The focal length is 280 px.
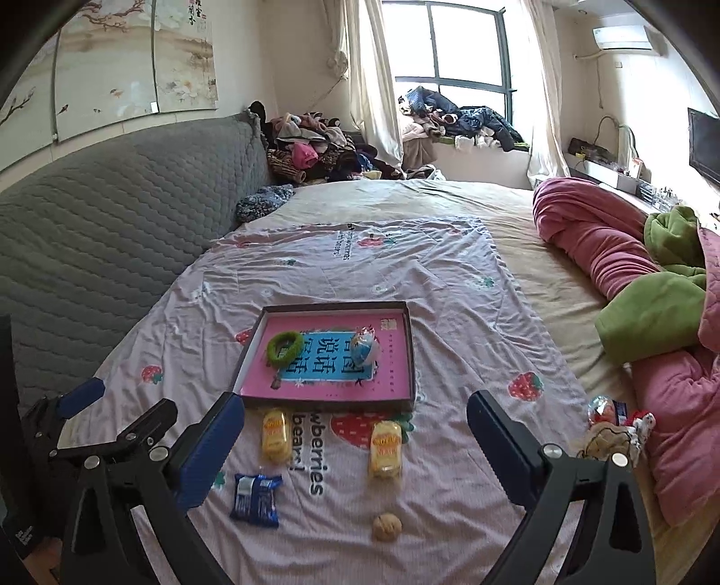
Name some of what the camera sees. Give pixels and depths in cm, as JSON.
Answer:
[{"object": "bed", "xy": [450, 269], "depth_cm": 66.1}, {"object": "tray", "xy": [326, 400], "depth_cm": 39.0}]

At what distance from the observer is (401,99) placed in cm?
220.2

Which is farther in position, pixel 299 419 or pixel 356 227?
pixel 356 227

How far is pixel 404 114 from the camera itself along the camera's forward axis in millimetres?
2165

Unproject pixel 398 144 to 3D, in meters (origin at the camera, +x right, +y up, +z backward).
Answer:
(0.363, 1.530, -2.130)

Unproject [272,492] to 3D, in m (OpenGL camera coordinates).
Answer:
(-0.110, -0.229, -0.290)

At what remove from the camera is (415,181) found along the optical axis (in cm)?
144.6

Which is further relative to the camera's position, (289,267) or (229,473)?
(289,267)

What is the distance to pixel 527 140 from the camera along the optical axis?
2.17m

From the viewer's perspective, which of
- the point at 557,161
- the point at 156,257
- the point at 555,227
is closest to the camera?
the point at 555,227

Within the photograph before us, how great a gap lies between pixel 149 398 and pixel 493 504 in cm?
60.1

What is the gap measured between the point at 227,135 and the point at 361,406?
5.032ft

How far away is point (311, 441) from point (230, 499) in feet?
0.50

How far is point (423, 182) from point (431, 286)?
1.08 meters

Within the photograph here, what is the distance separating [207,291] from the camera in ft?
2.29

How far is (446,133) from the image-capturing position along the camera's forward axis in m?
2.21

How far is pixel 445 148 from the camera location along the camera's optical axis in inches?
89.17

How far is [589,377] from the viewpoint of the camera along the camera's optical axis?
14.74 inches
